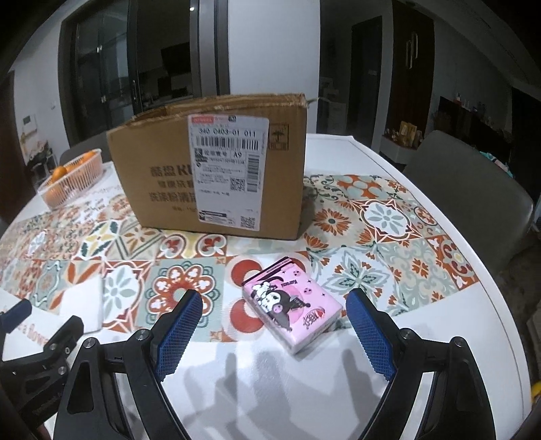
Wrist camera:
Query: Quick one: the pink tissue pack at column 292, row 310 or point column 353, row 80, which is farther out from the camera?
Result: The farther one is point column 353, row 80.
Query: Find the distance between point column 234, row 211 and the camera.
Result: Maybe 22.3 centimetres.
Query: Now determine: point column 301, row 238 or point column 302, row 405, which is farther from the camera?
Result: My answer is point column 301, row 238.
